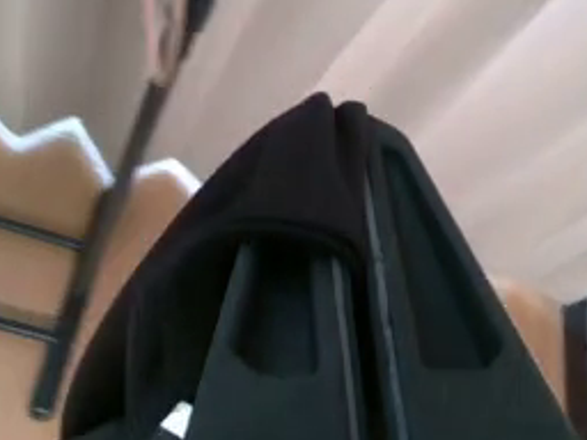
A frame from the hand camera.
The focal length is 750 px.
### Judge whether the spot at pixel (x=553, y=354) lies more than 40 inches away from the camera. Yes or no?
Yes.

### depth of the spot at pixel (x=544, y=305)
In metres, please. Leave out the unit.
1.629

